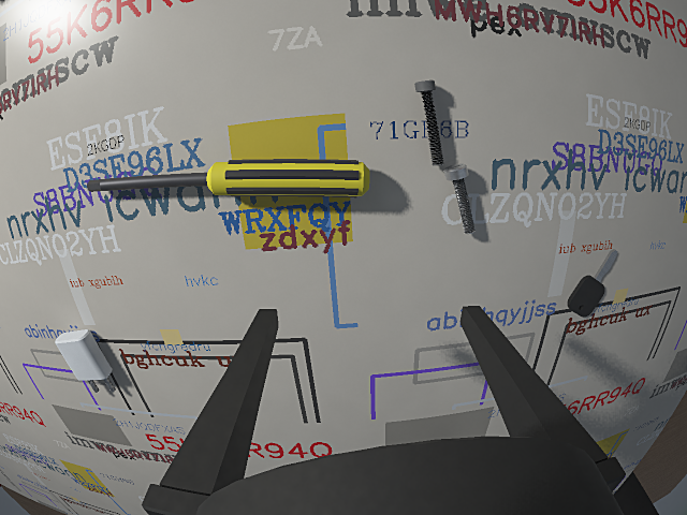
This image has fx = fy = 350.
How far into the scene is the plug at (85, 357), counting from the camera? I need it in cm. Don't use digits.
nineteen centimetres
distance the plug at (85, 357) and the surface at (564, 230)
I need it in cm. Don't use digits.
thirty-two centimetres
So how far away from us is the key at (590, 289) in this picture? I need it in cm. Don't use digits.
nineteen centimetres
How far from the camera would you say the bolt at (461, 194) is? I need it in cm. Don't use digits.
sixteen centimetres
Estimate the true distance between the screwdriver at (260, 178) and the surface at (311, 439). I need it in cm. Don't use digits.
nineteen centimetres
Distance of the key at (590, 289) relative to the bolt at (461, 194)? I need it in cm. Don't use digits.
twelve centimetres
For this image, determine the depth of the screwdriver at (260, 178). I need it in cm. Don't use digits.
fifteen centimetres
